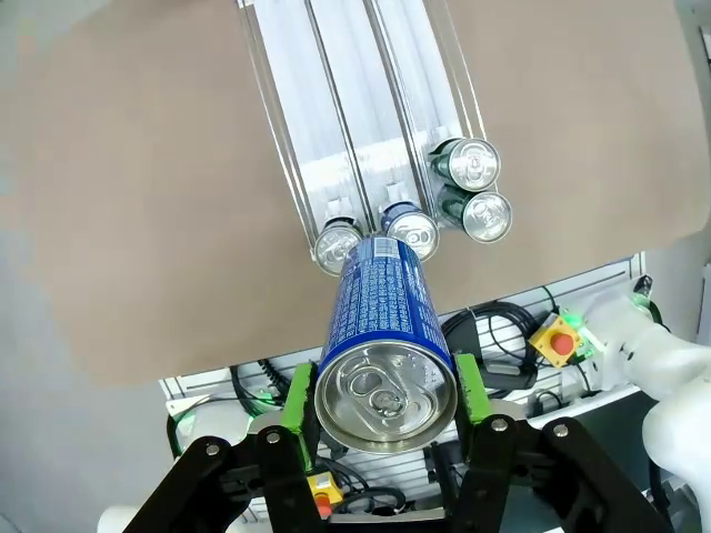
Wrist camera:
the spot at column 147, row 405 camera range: 140 cm
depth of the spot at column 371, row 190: 51 cm
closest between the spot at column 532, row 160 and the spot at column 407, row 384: the spot at column 407, row 384
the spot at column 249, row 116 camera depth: 48 cm
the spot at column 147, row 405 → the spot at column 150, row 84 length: 134 cm
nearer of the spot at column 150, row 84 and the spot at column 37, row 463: the spot at column 150, row 84
